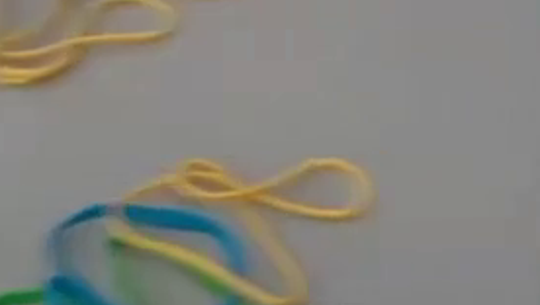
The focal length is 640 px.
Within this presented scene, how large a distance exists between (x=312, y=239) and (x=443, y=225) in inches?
1.87

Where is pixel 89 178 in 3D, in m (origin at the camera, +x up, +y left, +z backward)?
(-0.009, 0.066, -0.226)

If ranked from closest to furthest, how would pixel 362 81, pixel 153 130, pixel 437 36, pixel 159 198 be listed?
pixel 159 198
pixel 153 130
pixel 362 81
pixel 437 36

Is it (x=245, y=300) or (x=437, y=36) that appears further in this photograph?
(x=437, y=36)

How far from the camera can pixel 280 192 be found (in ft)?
0.766

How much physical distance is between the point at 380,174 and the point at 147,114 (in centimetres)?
9.2

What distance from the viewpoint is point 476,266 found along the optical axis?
22.3 centimetres

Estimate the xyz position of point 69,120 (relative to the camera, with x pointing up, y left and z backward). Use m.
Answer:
(0.013, 0.079, -0.244)

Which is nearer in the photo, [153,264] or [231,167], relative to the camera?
[153,264]

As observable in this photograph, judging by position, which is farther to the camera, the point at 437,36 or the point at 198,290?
the point at 437,36

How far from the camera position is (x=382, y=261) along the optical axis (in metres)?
0.220

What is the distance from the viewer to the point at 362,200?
23.6cm

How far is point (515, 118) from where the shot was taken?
10.80 inches

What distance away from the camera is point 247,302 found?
201 mm

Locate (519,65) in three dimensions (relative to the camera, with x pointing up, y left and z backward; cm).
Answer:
(3.6, -10.4, -29.7)

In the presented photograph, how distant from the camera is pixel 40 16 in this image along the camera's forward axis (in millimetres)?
283

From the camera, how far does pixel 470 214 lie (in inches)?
9.40

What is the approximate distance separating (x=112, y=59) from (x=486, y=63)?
16.0 centimetres

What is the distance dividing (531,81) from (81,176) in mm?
192

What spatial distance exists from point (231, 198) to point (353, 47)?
10.2 cm

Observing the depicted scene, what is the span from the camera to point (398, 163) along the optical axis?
0.821ft

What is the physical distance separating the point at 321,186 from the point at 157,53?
0.094 m

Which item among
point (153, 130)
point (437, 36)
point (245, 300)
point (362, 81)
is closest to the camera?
point (245, 300)
